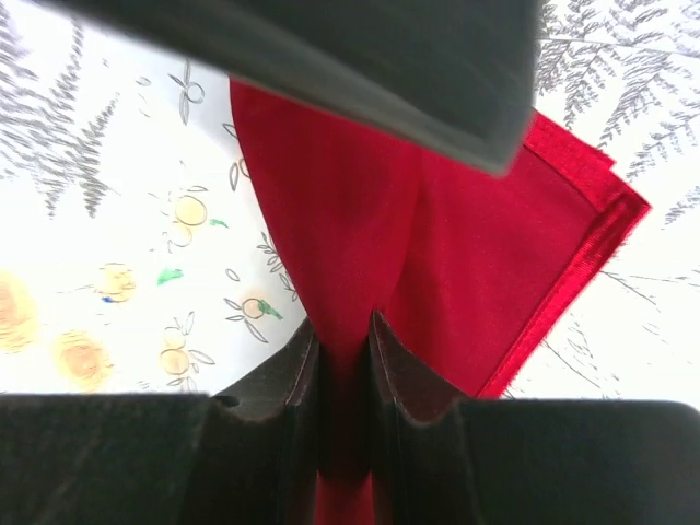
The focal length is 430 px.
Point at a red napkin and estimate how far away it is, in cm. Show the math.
Position in the image: (473, 259)
Edges: (301, 302), (624, 236)
Apparent size = sqrt((624 - 301)^2 + (302 - 236)^2) = 330 px
True size: about 10.7 cm
Distance = focal length * true size / apparent size = 430 * 10.7 / 330 = 13.9 cm
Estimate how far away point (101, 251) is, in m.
0.167
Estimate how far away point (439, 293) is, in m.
0.150
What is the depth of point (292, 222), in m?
0.146
